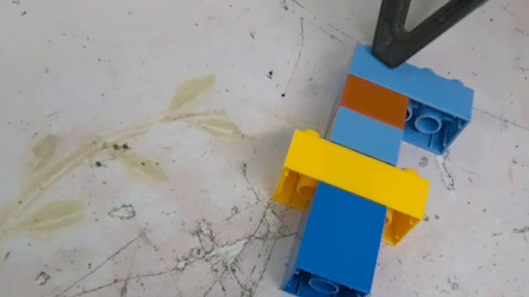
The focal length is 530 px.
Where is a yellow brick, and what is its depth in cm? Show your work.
Pixel: (317, 162)
Edge pixels: (285, 162), (423, 214)
Apparent size = √((423 - 285)² + (214 - 162)²) = 147 px
Real size ≈ 6.3 cm
Depth = focal length × real size / apparent size = 530 × 6.3 / 147 = 22.7 cm
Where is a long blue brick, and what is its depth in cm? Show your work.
Pixel: (332, 269)
Edge pixels: (299, 238), (377, 261)
Apparent size = √((377 - 299)² + (261 - 238)²) = 81 px
Real size ≈ 3.3 cm
Depth = focal length × real size / apparent size = 530 × 3.3 / 81 = 21.6 cm
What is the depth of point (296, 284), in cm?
23.3
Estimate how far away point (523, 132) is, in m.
0.300
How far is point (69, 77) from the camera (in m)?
0.254
